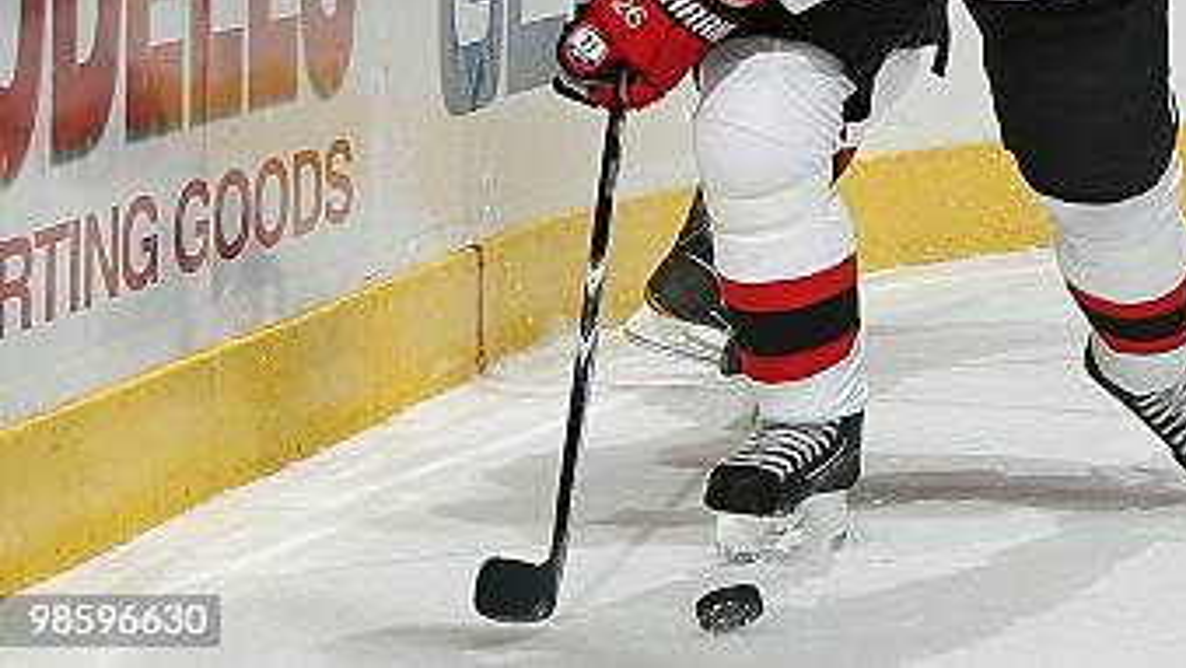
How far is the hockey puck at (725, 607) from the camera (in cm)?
753.9
